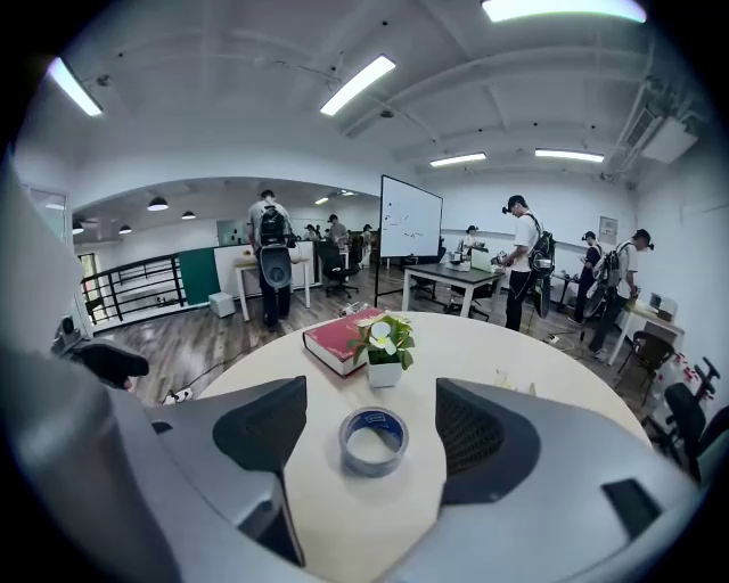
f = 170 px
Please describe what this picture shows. The picture shows a bright room with a wooden floor, where several people stand at desks, seen from behind a gripper positioned over a round table that holds a roll of tape, a red book and a small potted plant.
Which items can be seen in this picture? The picture shows a round table, a roll of tape, a red book, a potted plant with flowers, a whiteboard, desks, chairs, ceiling lights and several people.
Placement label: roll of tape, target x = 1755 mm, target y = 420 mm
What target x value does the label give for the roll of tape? 1755 mm
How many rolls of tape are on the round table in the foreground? There is one roll of tape on the round table.
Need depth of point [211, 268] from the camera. approx. 2.29 m
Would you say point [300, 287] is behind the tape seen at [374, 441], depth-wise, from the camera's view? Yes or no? yes
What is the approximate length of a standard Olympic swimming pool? 50 metres
